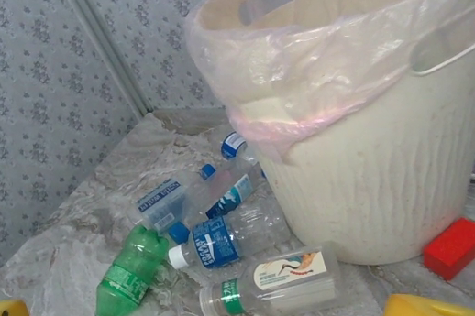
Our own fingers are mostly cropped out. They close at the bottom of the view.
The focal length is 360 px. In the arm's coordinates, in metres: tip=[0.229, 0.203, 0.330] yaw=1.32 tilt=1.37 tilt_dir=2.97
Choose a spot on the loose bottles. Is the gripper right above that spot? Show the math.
Loose bottles: at (211, 239)
Spot straight below the gripper: below the image
Error right in the image: about -0.088 m
Error up in the image: about 0.264 m
Image right, in the arm's axes = (cos(yaw), sin(yaw)) = (cos(1.32), sin(1.32)) = (0.248, 0.969)
Image up, in the arm's axes = (-sin(yaw), cos(yaw)) = (-0.969, 0.248)
Move = error right * image right + error up * image up = -0.088 * (0.248, 0.969) + 0.264 * (-0.969, 0.248) = (-0.278, -0.020) m
Target = tip + move = (0.229, 0.203) + (-0.278, -0.020) = (-0.049, 0.183) m
Distance to move = sqrt((-0.278)^2 + (-0.020)^2) = 0.279 m
Lined up (within 0.02 m)? 0.279 >= 0.02, so no
